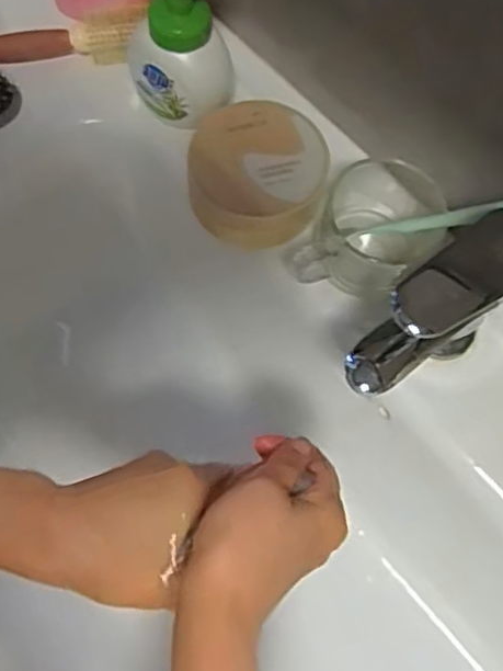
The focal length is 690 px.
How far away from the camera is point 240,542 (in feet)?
1.137

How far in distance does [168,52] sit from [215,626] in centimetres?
36.8

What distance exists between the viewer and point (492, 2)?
0.481m

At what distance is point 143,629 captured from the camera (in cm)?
50.1

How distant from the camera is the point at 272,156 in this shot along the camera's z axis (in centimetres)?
50.2

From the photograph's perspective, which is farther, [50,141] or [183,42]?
[50,141]

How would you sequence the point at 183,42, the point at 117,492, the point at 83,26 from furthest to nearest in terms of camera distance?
1. the point at 83,26
2. the point at 183,42
3. the point at 117,492

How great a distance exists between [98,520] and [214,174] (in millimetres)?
247

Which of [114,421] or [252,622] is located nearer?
[252,622]

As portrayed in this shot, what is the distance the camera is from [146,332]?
60.1 centimetres

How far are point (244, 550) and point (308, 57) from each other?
0.412 m

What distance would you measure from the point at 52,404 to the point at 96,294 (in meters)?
0.098

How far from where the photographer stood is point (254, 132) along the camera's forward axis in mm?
507

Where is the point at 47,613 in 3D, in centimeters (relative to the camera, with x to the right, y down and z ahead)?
(-13.7, 18.1, 49.6)

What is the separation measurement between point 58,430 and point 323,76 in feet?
1.228

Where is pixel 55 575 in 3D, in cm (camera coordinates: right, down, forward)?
(-9.6, 11.3, 35.8)

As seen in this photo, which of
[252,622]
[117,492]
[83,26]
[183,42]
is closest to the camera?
[252,622]

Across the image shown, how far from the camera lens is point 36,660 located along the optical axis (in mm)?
478

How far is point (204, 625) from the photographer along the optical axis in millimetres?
327

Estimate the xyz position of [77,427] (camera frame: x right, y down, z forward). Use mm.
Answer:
(-147, 73, 598)

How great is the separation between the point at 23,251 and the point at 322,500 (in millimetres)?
327

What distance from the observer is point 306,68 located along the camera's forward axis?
1.885 feet

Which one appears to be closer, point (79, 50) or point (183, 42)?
point (183, 42)
